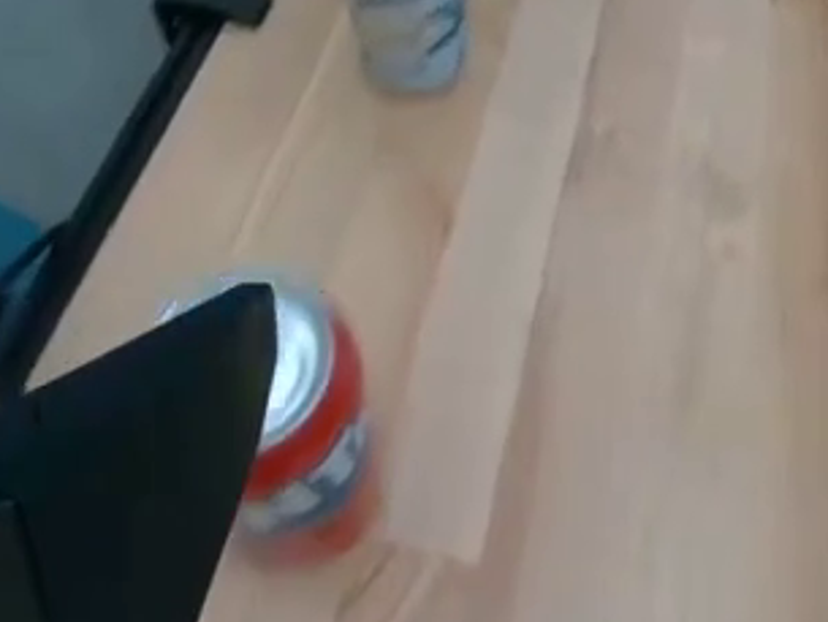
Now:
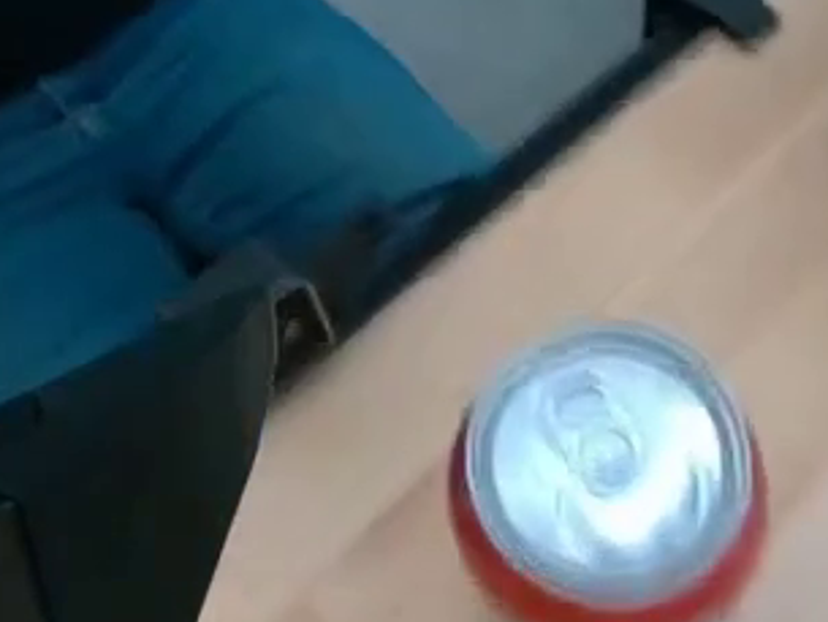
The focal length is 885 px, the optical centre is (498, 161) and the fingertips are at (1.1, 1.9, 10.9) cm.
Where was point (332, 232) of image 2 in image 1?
out of view
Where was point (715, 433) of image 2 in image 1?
[311, 317]
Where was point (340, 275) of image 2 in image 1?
out of view
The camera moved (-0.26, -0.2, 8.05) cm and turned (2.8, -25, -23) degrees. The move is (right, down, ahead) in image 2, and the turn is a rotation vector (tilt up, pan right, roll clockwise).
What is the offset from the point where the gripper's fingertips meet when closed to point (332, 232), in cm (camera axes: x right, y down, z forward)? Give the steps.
In image 1: out of view, so can't triangulate
Depth by eye: about 30.2 cm
Right of the camera = (x - centre x) * depth / focal length = (332 - 498) * 30.2 / 885 = -5.7 cm
Down from the camera = (y - centre y) * depth / focal length = (232 - 161) * 30.2 / 885 = 2.4 cm
Offset = (right, down, depth) - fingertips = (-5.7, 2.4, 30.2) - (1.1, 1.9, 10.9) = (-6.8, 0.5, 19.3) cm
Is that point where the fingertips would close? no
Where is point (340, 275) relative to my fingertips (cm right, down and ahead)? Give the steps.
In image 1: out of view, so can't triangulate
Depth by eye: about 30.4 cm
Right of the camera = (x - centre x) * depth / focal length = (340 - 498) * 30.4 / 885 = -5.4 cm
Down from the camera = (y - centre y) * depth / focal length = (275 - 161) * 30.4 / 885 = 3.9 cm
Offset = (right, down, depth) - fingertips = (-5.4, 3.9, 30.4) - (1.1, 1.9, 10.9) = (-6.5, 2.0, 19.5) cm
Is that point where the fingertips would close? no
